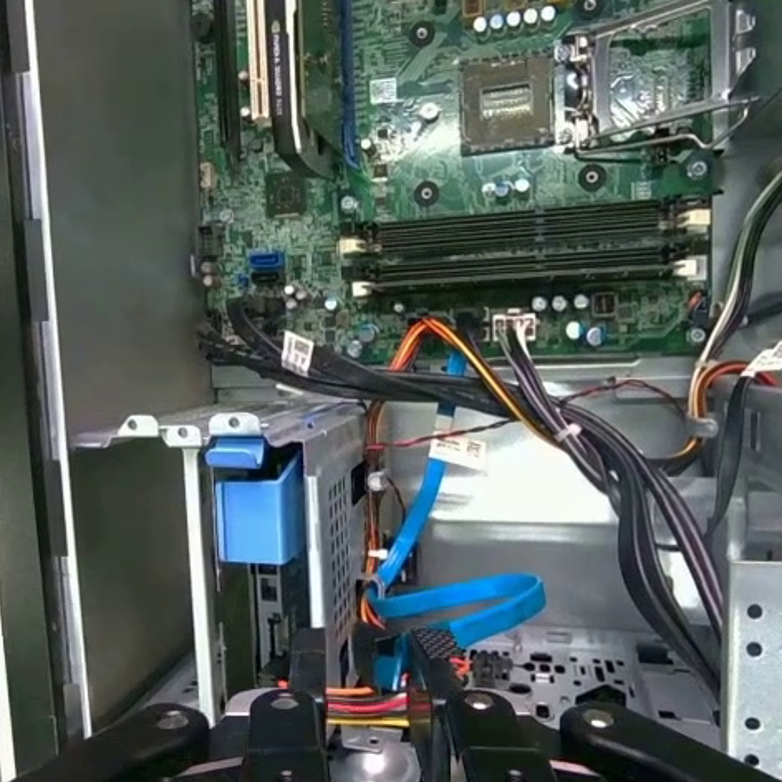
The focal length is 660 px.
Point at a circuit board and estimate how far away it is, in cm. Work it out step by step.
Location: (454, 136)
Opposite edges: (201, 182), (713, 182)
Size in pixels = 713 - 201 = 512 px
Real size ≈ 24.3 cm
Depth = focal length × real size / size in pixels = 660 × 24.3 / 512 = 31.3 cm
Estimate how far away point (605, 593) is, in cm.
33.0
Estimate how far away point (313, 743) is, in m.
0.101
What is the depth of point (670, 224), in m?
0.281
